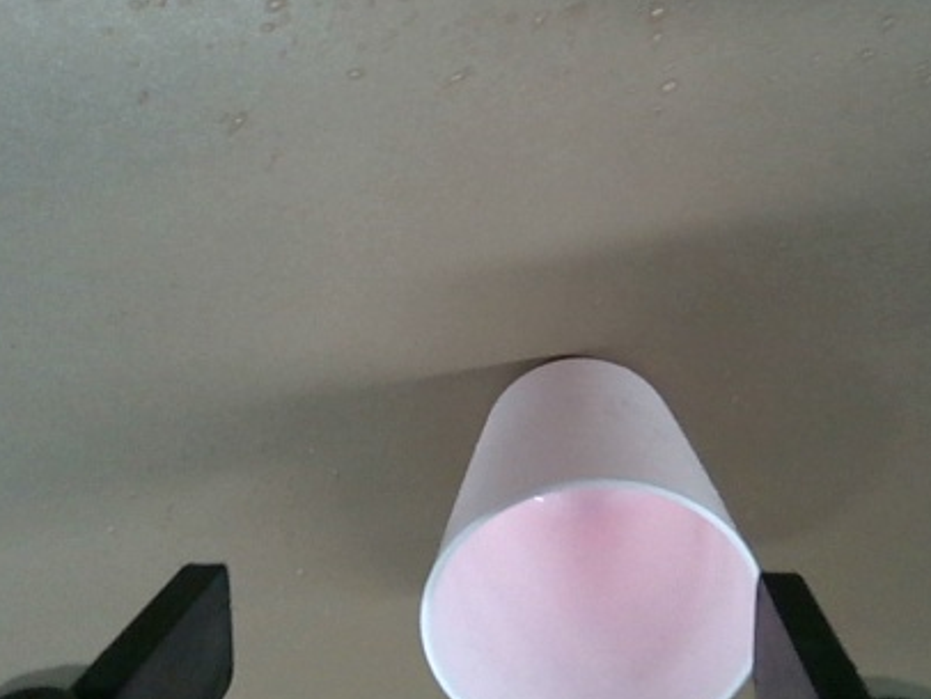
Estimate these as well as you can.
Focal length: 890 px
How much reach is still needed along the approach axis to get level with the pale pink tapered plastic cup?
=> ~0.067m
Does the pale pink tapered plastic cup lie left or right of the jaws?
=> right
As viewed from the wrist camera, by how much is the pale pink tapered plastic cup above or below the gripper's line?
=> 0.038m down
